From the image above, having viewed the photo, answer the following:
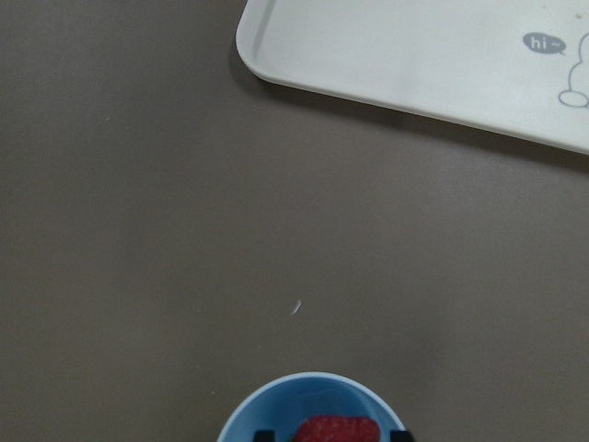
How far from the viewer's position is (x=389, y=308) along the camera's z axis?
0.250 m

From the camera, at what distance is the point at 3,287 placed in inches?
10.48

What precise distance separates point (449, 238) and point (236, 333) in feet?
0.460

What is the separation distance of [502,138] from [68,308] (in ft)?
0.959

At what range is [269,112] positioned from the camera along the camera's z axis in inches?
11.32

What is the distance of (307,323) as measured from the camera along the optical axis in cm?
25.0

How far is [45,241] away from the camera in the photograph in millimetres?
273

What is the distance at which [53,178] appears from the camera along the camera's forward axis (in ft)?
0.931

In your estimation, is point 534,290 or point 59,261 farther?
point 59,261

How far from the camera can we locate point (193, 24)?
12.20 inches

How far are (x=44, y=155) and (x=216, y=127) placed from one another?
0.390 ft

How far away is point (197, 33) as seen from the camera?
1.009 feet

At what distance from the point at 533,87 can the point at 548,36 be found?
43 millimetres

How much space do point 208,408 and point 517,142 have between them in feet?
0.818

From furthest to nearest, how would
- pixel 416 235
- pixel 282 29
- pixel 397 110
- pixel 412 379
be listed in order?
pixel 282 29, pixel 397 110, pixel 416 235, pixel 412 379

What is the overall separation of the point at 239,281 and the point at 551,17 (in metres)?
0.279

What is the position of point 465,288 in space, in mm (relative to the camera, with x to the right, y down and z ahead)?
(100, 41, 251)

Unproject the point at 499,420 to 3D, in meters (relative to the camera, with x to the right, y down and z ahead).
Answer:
(0.111, 0.109, 0.231)

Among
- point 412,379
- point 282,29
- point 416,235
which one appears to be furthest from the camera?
point 282,29

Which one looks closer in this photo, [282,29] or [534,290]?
[534,290]

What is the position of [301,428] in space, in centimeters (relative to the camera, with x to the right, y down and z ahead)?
(0.2, 7.2, 14.7)

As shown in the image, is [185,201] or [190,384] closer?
[190,384]

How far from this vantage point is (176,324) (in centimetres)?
25.4
